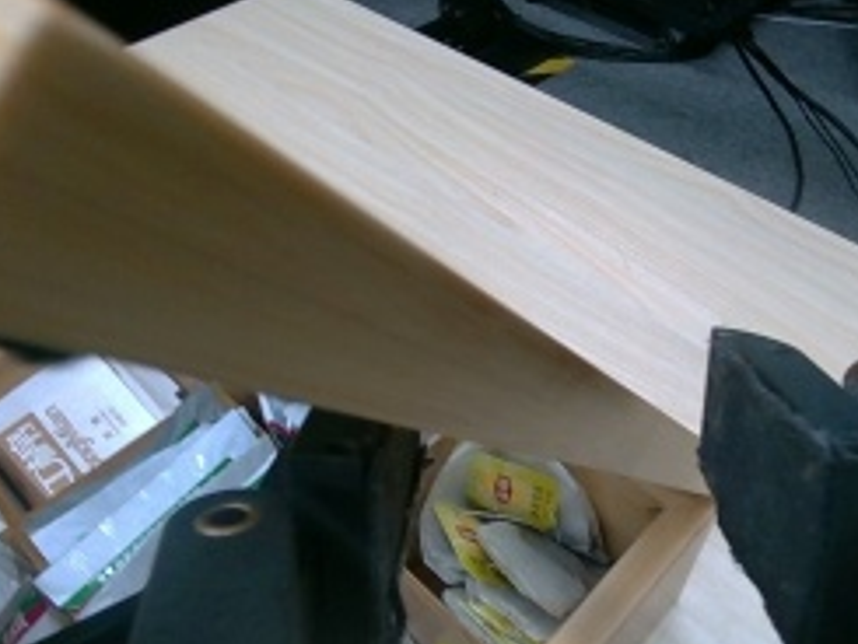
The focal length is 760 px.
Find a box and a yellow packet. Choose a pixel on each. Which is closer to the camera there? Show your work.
Box: pixel (653, 519), depth: about 22.4 cm
Yellow packet: pixel (509, 488), depth: about 25.5 cm
Compare the depths: 22.4 < 25.5
Closer to the camera: box
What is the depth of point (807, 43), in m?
1.79
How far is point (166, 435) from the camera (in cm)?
23.9
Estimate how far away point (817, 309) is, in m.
0.38
